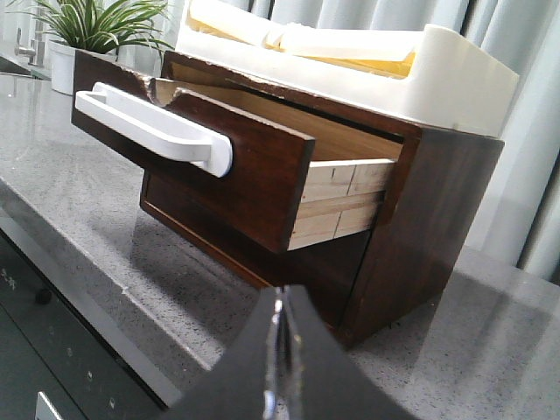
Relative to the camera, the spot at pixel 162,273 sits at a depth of 0.442 m.
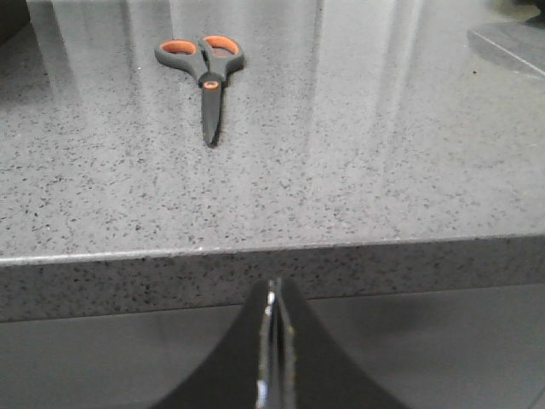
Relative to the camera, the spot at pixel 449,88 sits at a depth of 0.360 m.
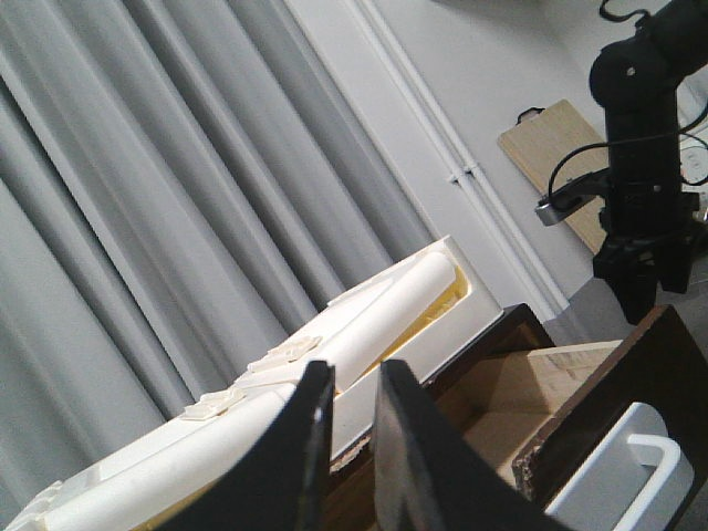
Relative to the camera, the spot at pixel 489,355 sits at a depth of 0.449 m.
